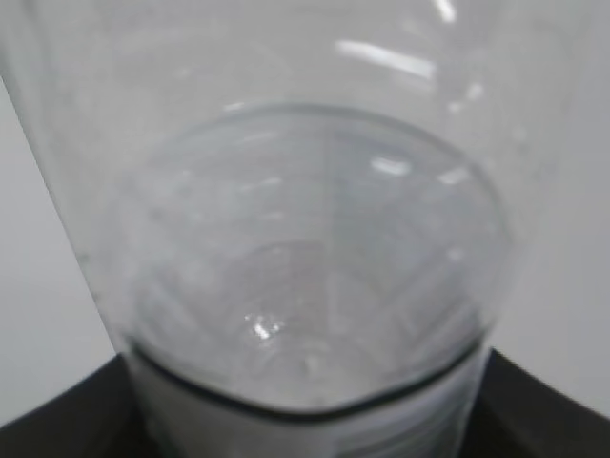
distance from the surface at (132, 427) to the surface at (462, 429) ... 5.2 centimeters.
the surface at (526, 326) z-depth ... 31.5 centimeters.
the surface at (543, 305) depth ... 31.1 centimeters.
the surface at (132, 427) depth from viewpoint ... 6.6 centimeters.
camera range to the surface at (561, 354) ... 30.4 centimeters.
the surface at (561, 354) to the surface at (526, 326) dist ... 2.6 centimeters.
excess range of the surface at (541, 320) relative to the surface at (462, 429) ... 23.4 centimeters.
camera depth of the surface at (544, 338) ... 31.0 centimeters.
